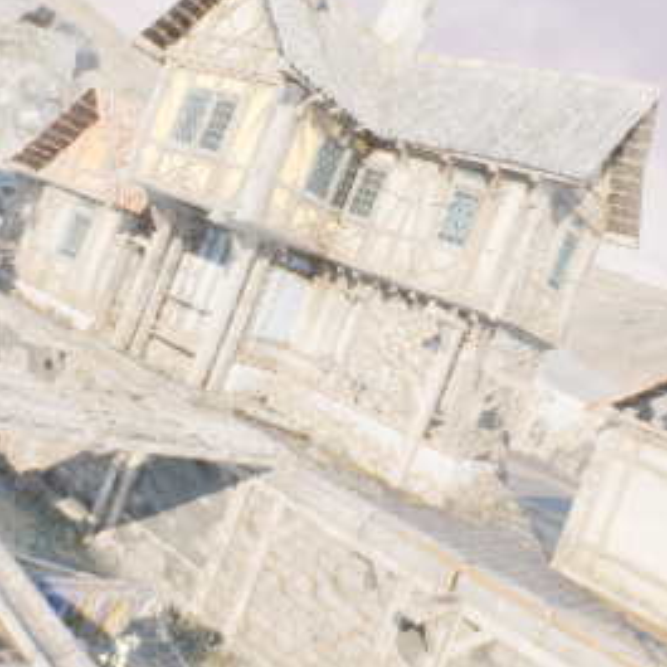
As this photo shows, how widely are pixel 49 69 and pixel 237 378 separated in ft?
146

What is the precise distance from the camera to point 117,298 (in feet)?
70.1

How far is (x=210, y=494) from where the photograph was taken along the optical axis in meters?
15.5

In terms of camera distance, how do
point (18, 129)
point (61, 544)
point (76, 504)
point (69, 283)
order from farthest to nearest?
point (18, 129) → point (69, 283) → point (76, 504) → point (61, 544)

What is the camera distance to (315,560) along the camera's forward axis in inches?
553

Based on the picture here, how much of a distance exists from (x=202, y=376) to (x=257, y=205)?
158 inches

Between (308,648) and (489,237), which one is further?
(489,237)

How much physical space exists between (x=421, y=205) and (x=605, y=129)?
413cm

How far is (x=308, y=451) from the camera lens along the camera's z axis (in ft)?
53.6

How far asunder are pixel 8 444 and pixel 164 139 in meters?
7.95

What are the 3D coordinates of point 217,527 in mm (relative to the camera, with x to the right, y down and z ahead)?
(-2169, 3518, 15251)

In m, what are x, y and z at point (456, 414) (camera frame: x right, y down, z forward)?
(2.55, 1.60, 17.07)

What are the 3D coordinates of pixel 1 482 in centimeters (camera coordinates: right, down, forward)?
(-737, 320, 1799)

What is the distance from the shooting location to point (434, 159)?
17.7 metres

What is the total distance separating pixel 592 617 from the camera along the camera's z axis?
515 inches

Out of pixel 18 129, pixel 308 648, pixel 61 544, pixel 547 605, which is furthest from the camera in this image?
pixel 18 129

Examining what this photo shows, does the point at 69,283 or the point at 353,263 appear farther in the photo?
the point at 69,283

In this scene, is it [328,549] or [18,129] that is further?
[18,129]

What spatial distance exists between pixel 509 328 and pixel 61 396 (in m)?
9.18

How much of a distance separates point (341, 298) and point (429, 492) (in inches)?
196

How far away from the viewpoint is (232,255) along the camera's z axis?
19.1 metres

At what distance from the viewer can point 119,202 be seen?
1985 cm

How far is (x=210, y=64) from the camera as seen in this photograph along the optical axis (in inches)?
688
